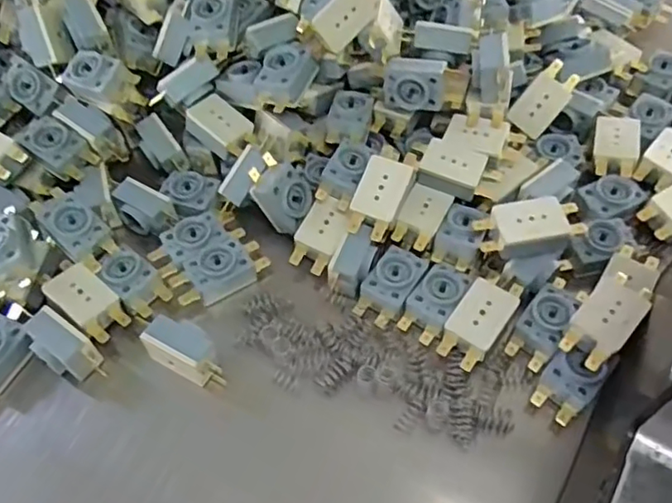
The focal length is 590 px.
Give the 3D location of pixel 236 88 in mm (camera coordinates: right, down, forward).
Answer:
(-66, -109, 394)

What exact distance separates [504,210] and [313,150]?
13.7cm

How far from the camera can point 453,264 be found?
352 mm

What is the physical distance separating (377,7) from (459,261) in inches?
6.62

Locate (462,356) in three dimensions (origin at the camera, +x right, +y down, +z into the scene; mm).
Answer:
(69, 57, 324)

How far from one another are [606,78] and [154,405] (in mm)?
378

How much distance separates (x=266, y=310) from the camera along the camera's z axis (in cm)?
34.4

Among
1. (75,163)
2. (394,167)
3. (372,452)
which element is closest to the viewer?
(372,452)

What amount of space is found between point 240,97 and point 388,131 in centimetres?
10.1

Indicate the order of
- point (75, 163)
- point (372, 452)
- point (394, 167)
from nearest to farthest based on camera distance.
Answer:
point (372, 452) → point (394, 167) → point (75, 163)

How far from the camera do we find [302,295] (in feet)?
1.163

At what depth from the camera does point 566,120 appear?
416 millimetres

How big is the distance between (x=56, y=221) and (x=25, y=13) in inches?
6.04

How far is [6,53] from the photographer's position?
43.0cm

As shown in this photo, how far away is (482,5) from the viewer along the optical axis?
399 millimetres

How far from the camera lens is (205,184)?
0.389 metres

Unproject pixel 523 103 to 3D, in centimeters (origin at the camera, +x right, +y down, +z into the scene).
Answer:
(12.5, -9.9, 39.6)

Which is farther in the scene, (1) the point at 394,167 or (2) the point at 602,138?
(2) the point at 602,138

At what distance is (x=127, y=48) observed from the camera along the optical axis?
410mm

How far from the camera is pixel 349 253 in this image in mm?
346

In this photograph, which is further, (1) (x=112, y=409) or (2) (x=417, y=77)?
(2) (x=417, y=77)

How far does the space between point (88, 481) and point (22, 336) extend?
3.55 inches

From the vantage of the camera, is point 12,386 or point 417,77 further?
point 417,77
